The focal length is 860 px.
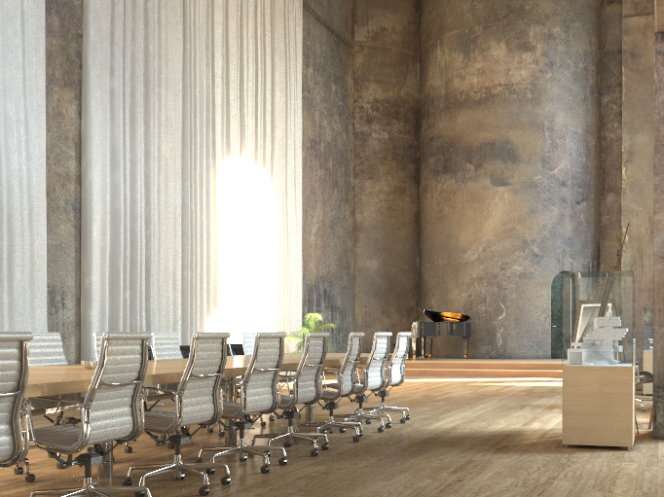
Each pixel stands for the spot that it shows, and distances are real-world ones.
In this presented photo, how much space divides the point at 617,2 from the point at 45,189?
17.3 meters

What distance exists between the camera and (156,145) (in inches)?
572

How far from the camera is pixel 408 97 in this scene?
24766 millimetres

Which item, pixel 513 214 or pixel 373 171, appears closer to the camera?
pixel 513 214

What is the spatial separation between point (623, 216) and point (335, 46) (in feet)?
34.7

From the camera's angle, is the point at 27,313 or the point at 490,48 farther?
the point at 490,48

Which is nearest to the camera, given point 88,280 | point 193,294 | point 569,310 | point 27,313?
point 27,313

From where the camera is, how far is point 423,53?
24642mm

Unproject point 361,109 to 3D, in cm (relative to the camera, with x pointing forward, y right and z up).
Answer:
(2411, 83, 379)

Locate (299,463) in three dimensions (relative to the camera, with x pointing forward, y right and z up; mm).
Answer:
(6524, -257, -1666)

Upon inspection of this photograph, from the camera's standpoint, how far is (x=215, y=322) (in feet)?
52.4

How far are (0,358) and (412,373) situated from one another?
16.7m

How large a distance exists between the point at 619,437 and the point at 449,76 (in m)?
17.3

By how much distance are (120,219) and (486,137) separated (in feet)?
38.8

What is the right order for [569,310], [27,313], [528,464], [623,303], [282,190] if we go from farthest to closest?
[623,303], [569,310], [282,190], [27,313], [528,464]

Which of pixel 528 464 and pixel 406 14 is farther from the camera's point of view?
pixel 406 14

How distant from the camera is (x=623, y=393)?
712 cm

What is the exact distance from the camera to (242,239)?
1718cm

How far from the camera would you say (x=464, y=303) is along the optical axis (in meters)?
22.3

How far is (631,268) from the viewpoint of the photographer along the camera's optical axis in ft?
48.1

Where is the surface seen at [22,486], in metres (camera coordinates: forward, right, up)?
(5.63, -2.04, -1.58)

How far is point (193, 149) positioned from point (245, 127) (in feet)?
6.97

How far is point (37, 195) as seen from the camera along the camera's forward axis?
11766 millimetres
